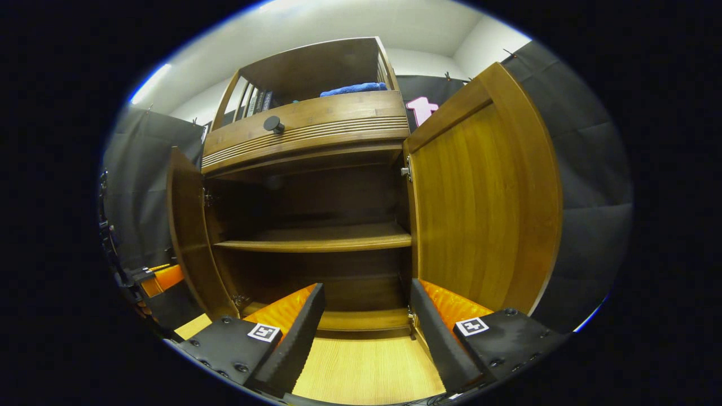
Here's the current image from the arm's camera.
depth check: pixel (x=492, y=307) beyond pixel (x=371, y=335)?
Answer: no
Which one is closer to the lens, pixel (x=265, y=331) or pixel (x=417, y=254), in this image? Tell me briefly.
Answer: Should be pixel (x=265, y=331).
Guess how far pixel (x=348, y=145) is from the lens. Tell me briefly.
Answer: 30.1 cm, roughly.
